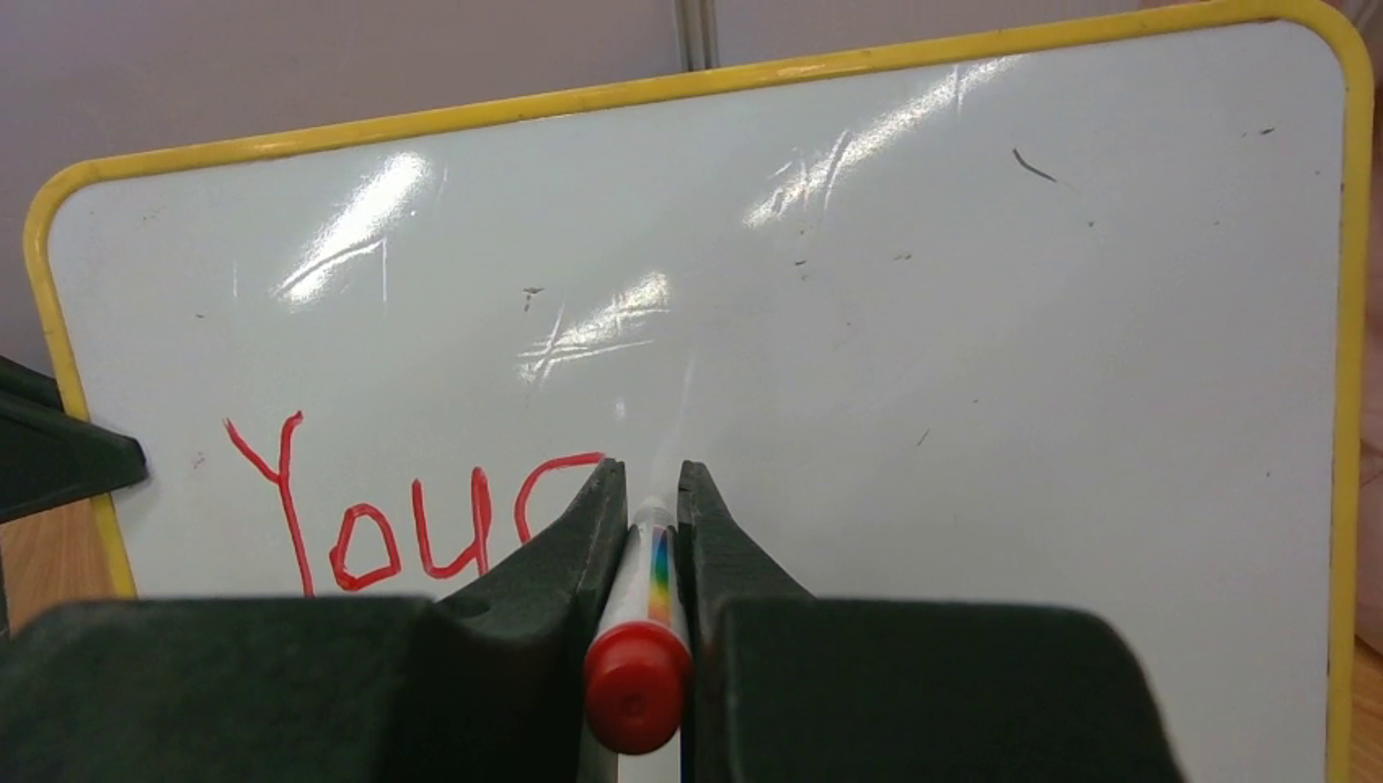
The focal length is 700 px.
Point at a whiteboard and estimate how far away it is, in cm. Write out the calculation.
Location: (943, 286)
Edge pixels: (64, 392), (1356, 392)
Size in pixels = 1356 - 64 = 1292 px
True size ≈ 34.2 cm
Distance from the camera = focal length * true size / size in pixels = 700 * 34.2 / 1292 = 18.5 cm
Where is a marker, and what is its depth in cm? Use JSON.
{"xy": [641, 651], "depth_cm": 6.9}
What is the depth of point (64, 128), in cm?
48.2
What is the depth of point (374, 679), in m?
0.04
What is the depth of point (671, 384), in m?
0.18
